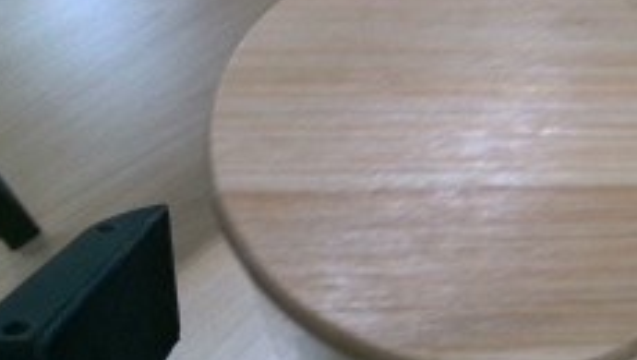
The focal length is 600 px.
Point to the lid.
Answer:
(472, 159)

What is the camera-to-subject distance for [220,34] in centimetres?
35.2

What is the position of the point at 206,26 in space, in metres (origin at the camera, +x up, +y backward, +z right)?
(0.088, -0.356, -0.064)

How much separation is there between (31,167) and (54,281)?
25.8cm

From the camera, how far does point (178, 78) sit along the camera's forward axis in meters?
0.335

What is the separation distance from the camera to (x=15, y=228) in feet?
0.881

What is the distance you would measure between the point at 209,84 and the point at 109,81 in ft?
0.178

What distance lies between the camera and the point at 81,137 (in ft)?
1.040

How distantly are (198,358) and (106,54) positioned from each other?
0.605ft

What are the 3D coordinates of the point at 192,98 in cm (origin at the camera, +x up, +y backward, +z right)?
(4.3, -32.7, -6.6)

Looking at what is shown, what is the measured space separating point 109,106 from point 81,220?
0.068 m

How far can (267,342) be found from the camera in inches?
10.16

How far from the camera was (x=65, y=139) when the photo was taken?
12.45 inches

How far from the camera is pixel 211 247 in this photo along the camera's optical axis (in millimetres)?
283

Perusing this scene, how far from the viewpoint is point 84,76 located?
339 millimetres
